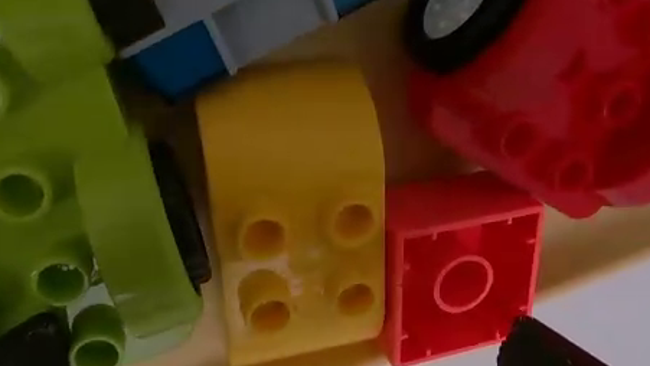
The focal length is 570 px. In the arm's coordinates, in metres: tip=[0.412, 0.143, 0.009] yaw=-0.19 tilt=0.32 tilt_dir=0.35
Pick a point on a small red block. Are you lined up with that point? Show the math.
Small red block: at (463, 273)
Spot straight below the gripper: (267, 312)
Error right in the image ≈ 0.042 m
Error up in the image ≈ 0.001 m
Image right, in the arm's axes = (cos(yaw), sin(yaw)) = (cos(-0.19), sin(-0.19)) = (0.982, -0.189)
Image up, in the arm's axes = (-sin(yaw), cos(yaw)) = (0.189, 0.982)
Move = error right × image right + error up × image up = 0.042 × (0.982, -0.189) + 0.001 × (0.189, 0.982) = (0.041, -0.007) m
Goal = tip + move = (0.412, 0.143) + (0.041, -0.007) = (0.453, 0.136) m
Distance to move = √(0.041² + (-0.007)²) = 0.042 m
Lined up (within 0.02 m)? 0.042 ≥ 0.02, so no
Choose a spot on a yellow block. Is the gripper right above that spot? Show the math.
Yellow block: at (293, 211)
Spot straight below the gripper: (267, 312)
Error right in the image ≈ 0.004 m
Error up in the image ≈ 0.020 m
Image right, in the arm's axes = (cos(yaw), sin(yaw)) = (cos(-0.19), sin(-0.19)) = (0.982, -0.189)
Image up, in the arm's axes = (-sin(yaw), cos(yaw)) = (0.189, 0.982)
Move = error right × image right + error up × image up = 0.004 × (0.982, -0.189) + 0.020 × (0.189, 0.982) = (0.008, 0.019) m
Goal = tip + move = (0.412, 0.143) + (0.008, 0.019) = (0.420, 0.162) m
Distance to move = √(0.008² + 0.019²) = 0.021 m
Lined up (within 0.02 m)? 0.021 ≥ 0.02, so no
